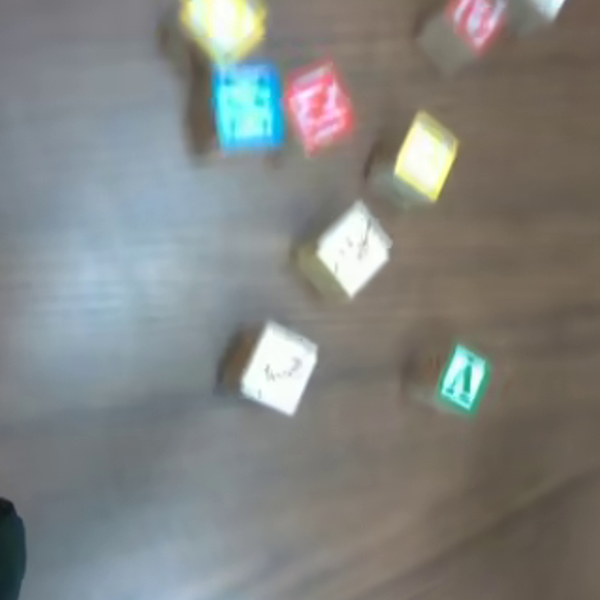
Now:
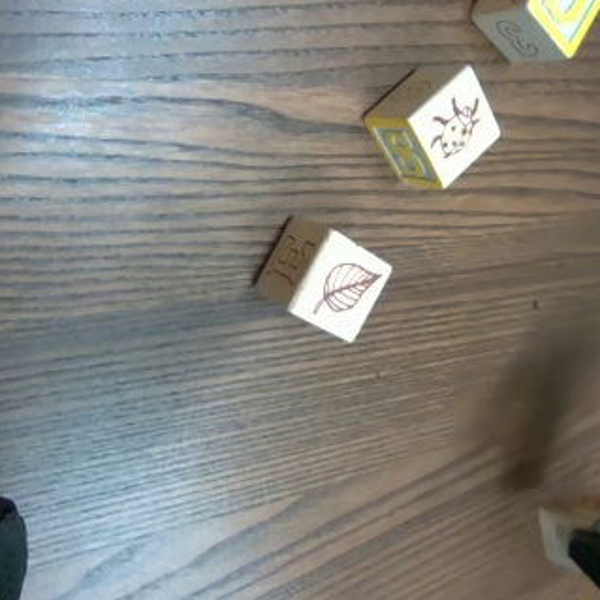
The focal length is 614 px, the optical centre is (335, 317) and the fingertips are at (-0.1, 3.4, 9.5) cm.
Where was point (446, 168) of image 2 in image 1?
[350, 285]
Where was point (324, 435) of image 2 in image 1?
[288, 502]
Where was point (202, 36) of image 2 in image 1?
[171, 208]
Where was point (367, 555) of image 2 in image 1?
out of view
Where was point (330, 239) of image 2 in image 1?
[265, 336]
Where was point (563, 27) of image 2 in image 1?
[426, 181]
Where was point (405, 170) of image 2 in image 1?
[324, 288]
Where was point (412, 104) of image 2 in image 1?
[318, 242]
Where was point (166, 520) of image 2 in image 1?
[158, 578]
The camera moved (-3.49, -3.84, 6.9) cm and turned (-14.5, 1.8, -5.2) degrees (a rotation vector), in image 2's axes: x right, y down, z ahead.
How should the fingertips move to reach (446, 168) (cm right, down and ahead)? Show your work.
Same point in image 1: (350, 285)
Lens distortion: small
Without the rotation = (350, 285) rotated by (14.5, -1.8, 5.2) degrees = (341, 125)
Parallax in x = 341 - 446 = -105 px
Pixels from centre = 341 - 335 = 6 px
Depth = (focal length × move right - pixels from centre × move ahead) / parallax = (614 × (-3.49) - 6 × 6.9) / (-105) = (-2142.86 - 41.4) / (-105) = -2184.26 / (-105) = 20.8 cm
Right of the camera = (x - centre x) × depth / focal length = (446 - 335) × 20.8 / 614 = 3.8 cm
Down from the camera = (y - centre y) × depth / focal length = (168 - 317) × 20.8 / 614 = -5.0 cm
Offset = (right, down, depth) - fingertips = (3.8, -5.0, 20.8) - (-0.1, 3.4, 9.5) = (3.9, -8.4, 11.3) cm
Between the fingers? no
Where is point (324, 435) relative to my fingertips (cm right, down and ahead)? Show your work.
Same point in image 1: (288, 502)
Lens distortion: small
Without the rotation = (288, 502) rotated by (14.5, -1.8, 5.2) degrees = (262, 336)
Parallax in y = 336 - 435 = -99 px
Pixels from centre = 336 - 317 = 19 px
Depth = (focal length × move down - pixels from centre × move ahead) / parallax = (614 × (-3.84) - 19 × 6.9) / (-99) = (-2357.76 - 131.1) / (-99) = -2488.86 / (-99) = 25.1 cm
Right of the camera = (x - centre x) × depth / focal length = (324 - 335) × 25.1 / 614 = -0.4 cm
Down from the camera = (y - centre y) × depth / focal length = (435 - 317) × 25.1 / 614 = 4.8 cm
Offset = (right, down, depth) - fingertips = (-0.4, 4.8, 25.1) - (-0.1, 3.4, 9.5) = (-0.3, 1.4, 15.6) cm
Between the fingers? no
